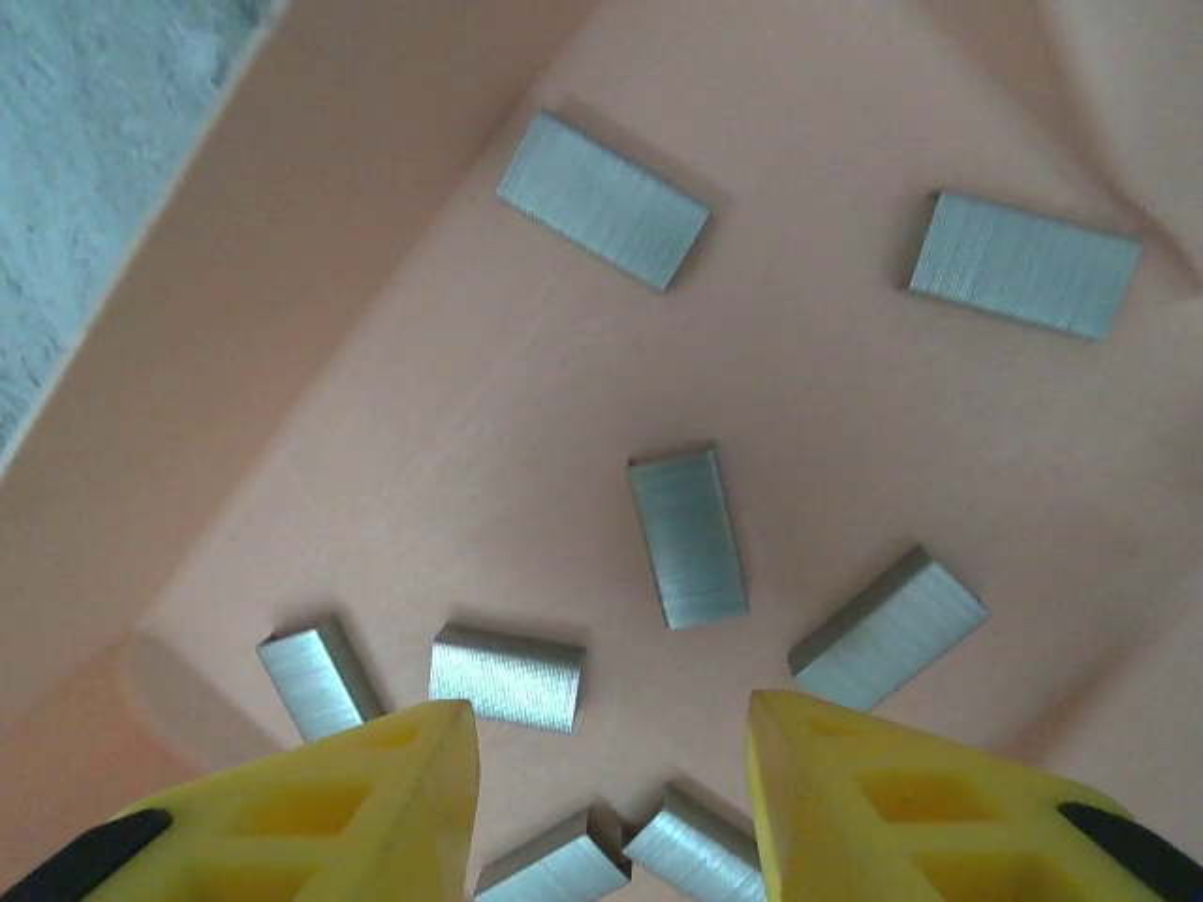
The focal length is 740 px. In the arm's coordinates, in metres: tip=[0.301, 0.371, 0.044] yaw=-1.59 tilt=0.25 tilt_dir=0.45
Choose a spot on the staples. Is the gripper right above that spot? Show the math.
Staples: pixel (690, 536)
Where the gripper would land: (628, 642)
Offset right in the image ≈ 0.010 m
Offset up in the image ≈ 0.020 m
Image right, in the arm's axes = (cos(yaw), sin(yaw)) = (cos(-1.59), sin(-1.59)) = (-0.019, -1.000)
Image up, in the arm's axes = (-sin(yaw), cos(yaw)) = (1.000, -0.019)
Move = offset right · image right + offset up · image up = 0.010 · (-0.019, -1.000) + 0.020 · (1.000, -0.019) = (0.020, -0.010) m
Target = tip + move = (0.301, 0.371) + (0.020, -0.010) = (0.321, 0.361) m
Distance to move = √(0.020² + (-0.010)²) = 0.022 m
Lined up (within 0.02 m)? 0.022 ≥ 0.02, so no
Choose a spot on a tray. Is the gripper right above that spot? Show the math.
Tray: pixel (341, 339)
Where the gripper would land: (628, 642)
Offset right in the image ≈ -0.042 m
Offset up in the image ≈ 0.049 m
Image right, in the arm's axes = (cos(yaw), sin(yaw)) = (cos(-1.59), sin(-1.59)) = (-0.019, -1.000)
Image up, in the arm's axes = (-sin(yaw), cos(yaw)) = (1.000, -0.019)
Move = offset right · image right + offset up · image up = -0.042 · (-0.019, -1.000) + 0.049 · (1.000, -0.019) = (0.050, 0.041) m
Target = tip + move = (0.301, 0.371) + (0.050, 0.041) = (0.351, 0.412) m
Distance to move = √(0.050² + 0.041²) = 0.065 m
Lined up (within 0.02 m)? 0.065 ≥ 0.02, so no
